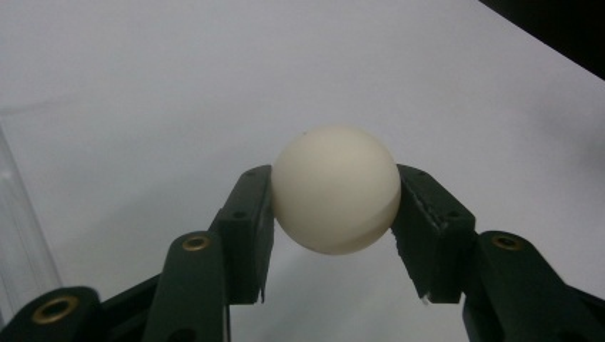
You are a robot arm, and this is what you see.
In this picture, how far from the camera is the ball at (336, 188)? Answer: 6.9 centimetres
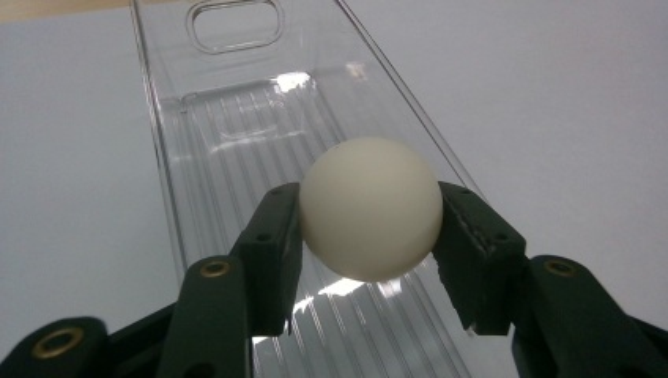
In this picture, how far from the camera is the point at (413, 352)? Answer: 15.9 centimetres
